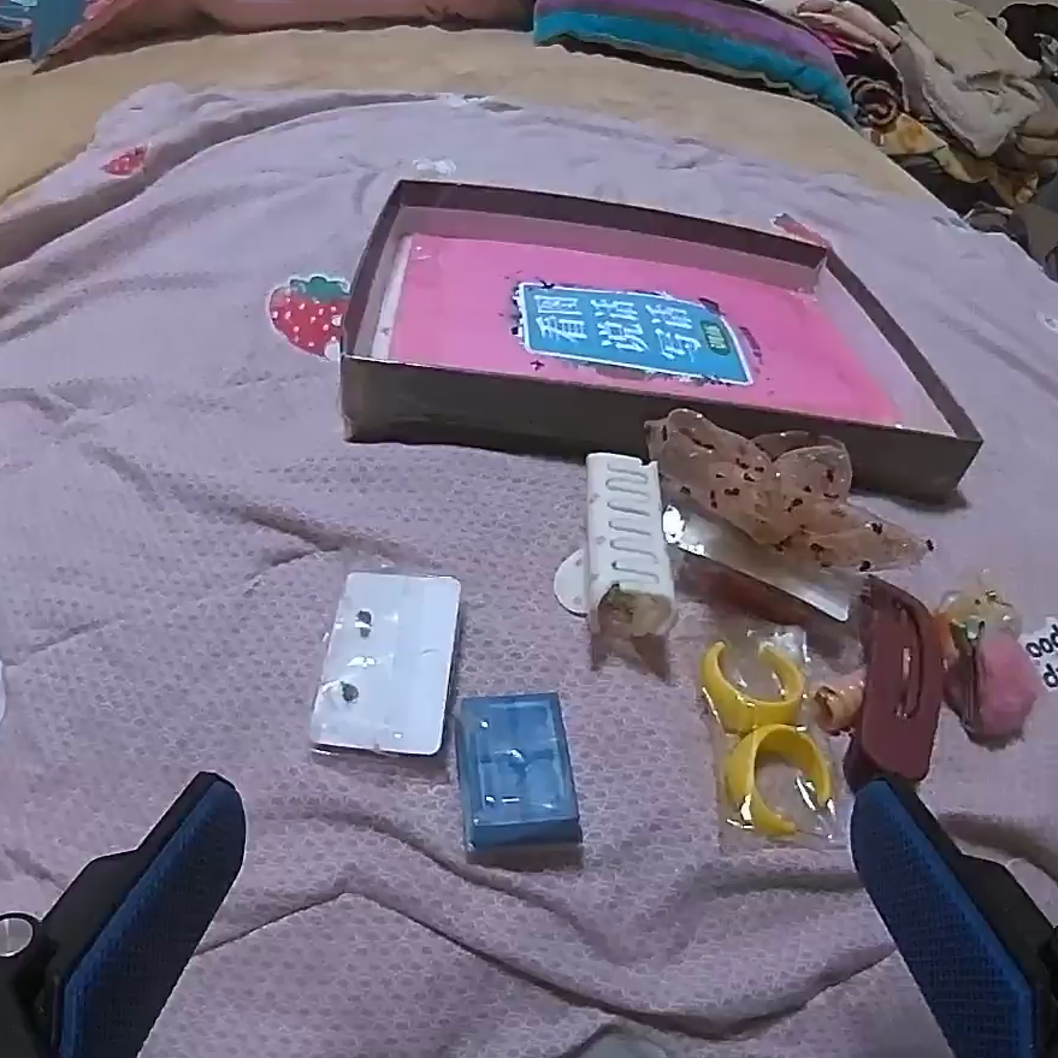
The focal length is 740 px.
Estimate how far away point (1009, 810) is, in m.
0.233
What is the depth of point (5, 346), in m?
0.303
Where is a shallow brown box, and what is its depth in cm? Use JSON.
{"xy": [412, 411], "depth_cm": 28.5}
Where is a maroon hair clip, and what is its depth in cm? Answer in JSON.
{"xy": [897, 686], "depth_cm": 24.3}
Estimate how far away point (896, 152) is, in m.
1.443
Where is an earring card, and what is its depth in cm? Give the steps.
Pixel: (385, 679)
Opposite edges: (325, 655), (453, 672)
Apparent size = √((453 - 325)² + (672 - 655)²) = 129 px
Physical size ≈ 4.1 cm
Distance = focal length × physical size / apparent size = 740 × 4.1 / 129 = 23.5 cm
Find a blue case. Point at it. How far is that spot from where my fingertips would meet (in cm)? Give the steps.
Where the fingertips would meet: pixel (540, 774), depth ≈ 13.1 cm
Blue case: pixel (515, 769), depth ≈ 19.6 cm
Ahead = object depth - fingertip depth = 19.6 - 13.1 = 6.5 cm
Right of the fingertips ≈ -0.7 cm
Down from the fingertips ≈ 1.6 cm
Total distance = √(ahead² + right² + down²) = √(6.5² + (-0.7)² + 1.6²) = 6.7 cm
